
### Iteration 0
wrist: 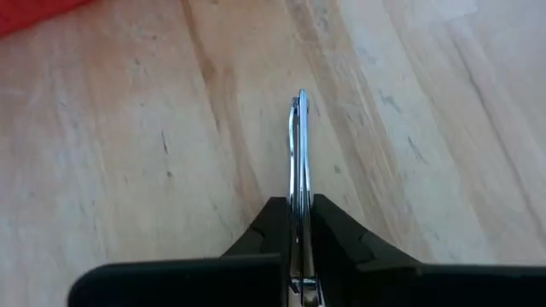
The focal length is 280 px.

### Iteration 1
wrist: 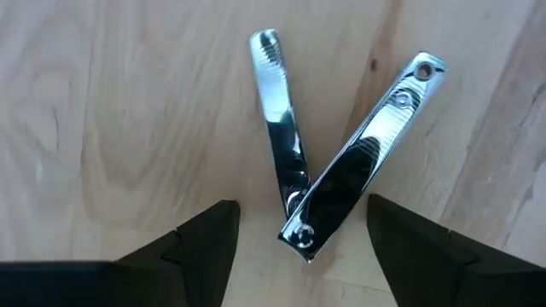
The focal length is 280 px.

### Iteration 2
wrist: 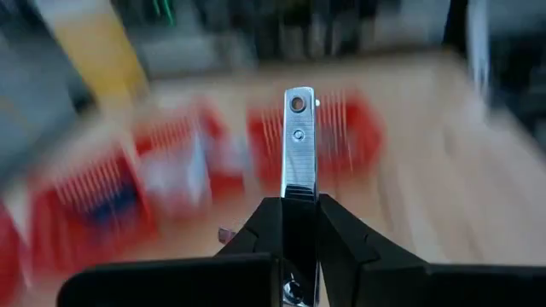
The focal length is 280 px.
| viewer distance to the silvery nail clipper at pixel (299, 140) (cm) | 10 |
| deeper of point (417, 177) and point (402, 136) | point (402, 136) |
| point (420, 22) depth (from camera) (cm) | 54 |
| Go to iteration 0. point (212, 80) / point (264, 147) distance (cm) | 3 |
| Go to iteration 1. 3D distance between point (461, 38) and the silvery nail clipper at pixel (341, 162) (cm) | 5 |
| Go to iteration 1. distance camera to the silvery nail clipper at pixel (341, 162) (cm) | 9 |
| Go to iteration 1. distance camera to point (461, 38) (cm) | 9 |
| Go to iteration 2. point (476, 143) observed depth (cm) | 32 |
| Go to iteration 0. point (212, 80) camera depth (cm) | 10 |
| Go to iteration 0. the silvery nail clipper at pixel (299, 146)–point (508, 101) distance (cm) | 9 |
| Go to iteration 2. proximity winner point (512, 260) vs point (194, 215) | point (512, 260) |
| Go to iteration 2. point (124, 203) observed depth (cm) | 31 |
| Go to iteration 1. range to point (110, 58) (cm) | 9 |
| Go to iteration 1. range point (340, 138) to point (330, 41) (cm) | 3 |
